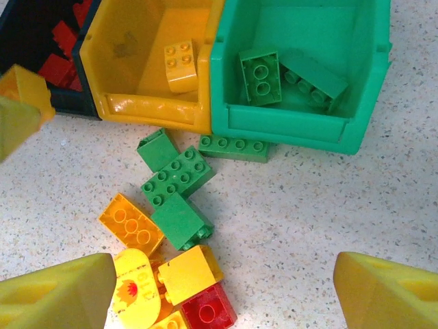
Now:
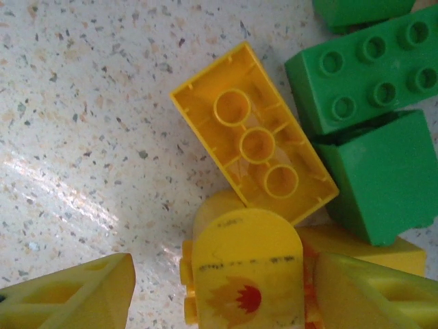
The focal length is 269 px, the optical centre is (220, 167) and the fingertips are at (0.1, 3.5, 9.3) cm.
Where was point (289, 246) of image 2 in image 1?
[143, 260]
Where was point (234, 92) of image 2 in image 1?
[119, 210]
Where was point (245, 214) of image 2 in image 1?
[124, 252]
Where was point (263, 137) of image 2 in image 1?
[133, 222]
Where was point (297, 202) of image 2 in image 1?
[151, 243]
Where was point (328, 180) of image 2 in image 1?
[159, 230]
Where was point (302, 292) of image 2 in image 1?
[153, 280]
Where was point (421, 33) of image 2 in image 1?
[180, 162]
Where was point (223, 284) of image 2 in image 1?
[121, 284]
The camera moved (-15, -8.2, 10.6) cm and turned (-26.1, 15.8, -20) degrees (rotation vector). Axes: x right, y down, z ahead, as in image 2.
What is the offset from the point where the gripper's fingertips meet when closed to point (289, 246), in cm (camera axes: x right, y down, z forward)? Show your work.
In image 1: (143, 260)
Lens distortion: small
Without the rotation = (143, 260) rotated by (26.1, -15.8, 20) degrees = (48, 90)
Parallax in x = 48 - 289 = -241 px
Pixels from centre = 48 - 220 = -172 px
Depth = (focal length * move right - pixels from centre * move ahead) / parallax = (269 * (-15) - (-172) * 10.6) / (-241) = (-4035 - (-1823.2)) / (-241) = -2211.8 / (-241) = 9.2 cm
Right of the camera = (x - centre x) * depth / focal length = (289 - 220) * 9.2 / 269 = 2.4 cm
Down from the camera = (y - centre y) * depth / focal length = (246 - 167) * 9.2 / 269 = 2.7 cm
Offset = (right, down, depth) - fingertips = (2.4, 2.7, 9.2) - (0.1, 3.5, 9.3) = (2.3, -0.8, -0.1) cm
Between the fingers? maybe
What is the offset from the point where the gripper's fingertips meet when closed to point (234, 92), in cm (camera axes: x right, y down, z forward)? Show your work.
In image 1: (119, 210)
Lens distortion: small
Without the rotation = (119, 210) rotated by (26.1, -15.8, 20) degrees = (24, 20)
Parallax in x = 24 - 234 = -210 px
Pixels from centre = 24 - 220 = -196 px
Depth = (focal length * move right - pixels from centre * move ahead) / parallax = (269 * (-15) - (-196) * 10.6) / (-210) = (-4035 - (-2077.6)) / (-210) = -1957.4 / (-210) = 9.3 cm
Right of the camera = (x - centre x) * depth / focal length = (234 - 220) * 9.3 / 269 = 0.5 cm
Down from the camera = (y - centre y) * depth / focal length = (92 - 167) * 9.3 / 269 = -2.6 cm
Offset = (right, down, depth) - fingertips = (0.5, -2.6, 9.3) - (0.1, 3.5, 9.3) = (0.4, -6.1, 0.0) cm
Between the fingers? no
